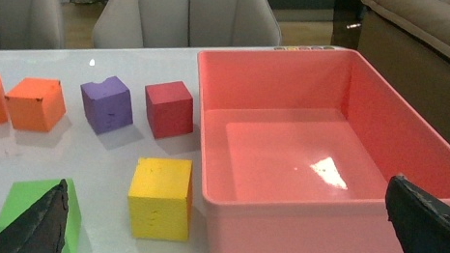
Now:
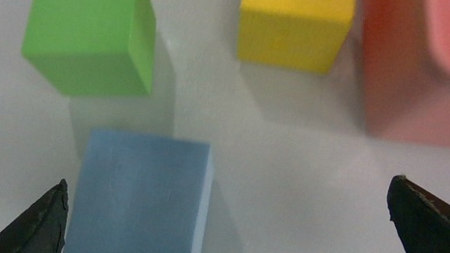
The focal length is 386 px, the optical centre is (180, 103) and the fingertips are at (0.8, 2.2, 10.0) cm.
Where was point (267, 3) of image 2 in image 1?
[142, 193]
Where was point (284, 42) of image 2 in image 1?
[156, 217]
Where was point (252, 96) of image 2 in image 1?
out of view
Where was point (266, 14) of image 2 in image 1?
[142, 198]
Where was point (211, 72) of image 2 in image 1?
[116, 246]
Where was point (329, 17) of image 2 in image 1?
[174, 196]
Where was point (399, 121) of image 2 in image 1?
[219, 252]
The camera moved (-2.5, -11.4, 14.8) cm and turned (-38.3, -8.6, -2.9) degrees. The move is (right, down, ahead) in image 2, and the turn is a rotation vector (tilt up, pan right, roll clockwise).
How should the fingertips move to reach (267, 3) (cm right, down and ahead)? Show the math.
In image 1: (142, 193)
Lens distortion: small
Corrected for the turn = (142, 193) rotated by (38.3, 8.6, 2.9) degrees = (204, -79)
Disparity in y = -79 - 3 = -82 px
Pixels from centre = -79 - 103 = -182 px
Depth = (focal length · move down - pixels from centre · move ahead) / disparity = (386 · (-11.4) - (-182) · 14.8) / (-82) = (-4400.4 - (-2693.6)) / (-82) = -1706.8 / (-82) = 20.8 cm
Right of the camera = (x - centre x) · depth / focal length = (267 - 180) · 20.8 / 386 = 4.7 cm
Down from the camera = (y - centre y) · depth / focal length = (3 - 103) · 20.8 / 386 = -5.4 cm
Offset = (right, down, depth) - fingertips = (4.7, -5.4, 20.8) - (0.8, 2.2, 10.0) = (3.9, -7.6, 10.8) cm
Between the fingers? no
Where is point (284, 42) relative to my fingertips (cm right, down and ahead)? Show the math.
In image 1: (156, 217)
Lens distortion: small
Corrected for the turn = (156, 217) rotated by (38.3, 8.6, 2.9) degrees = (218, -52)
Disparity in y = -52 - 42 = -94 px
Pixels from centre = -52 - 103 = -155 px
Depth = (focal length · move down - pixels from centre · move ahead) / disparity = (386 · (-11.4) - (-155) · 14.8) / (-94) = (-4400.4 - (-2294)) / (-94) = -2106.4 / (-94) = 22.4 cm
Right of the camera = (x - centre x) · depth / focal length = (284 - 180) · 22.4 / 386 = 6.0 cm
Down from the camera = (y - centre y) · depth / focal length = (42 - 103) · 22.4 / 386 = -3.5 cm
Offset = (right, down, depth) - fingertips = (6.0, -3.5, 22.4) - (0.8, 2.2, 10.0) = (5.2, -5.7, 12.4) cm
Between the fingers? no
